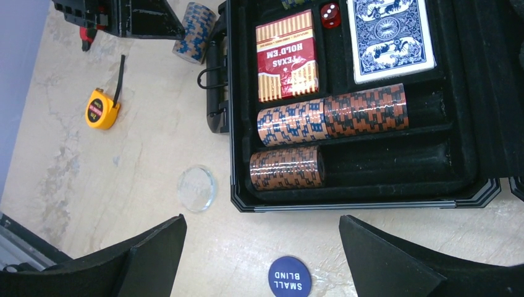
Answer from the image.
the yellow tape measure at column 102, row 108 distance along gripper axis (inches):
11.1
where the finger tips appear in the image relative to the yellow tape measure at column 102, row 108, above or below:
below
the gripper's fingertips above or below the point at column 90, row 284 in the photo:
above
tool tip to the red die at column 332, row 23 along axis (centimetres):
21.3
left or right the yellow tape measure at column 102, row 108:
left
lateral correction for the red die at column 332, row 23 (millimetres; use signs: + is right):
+74
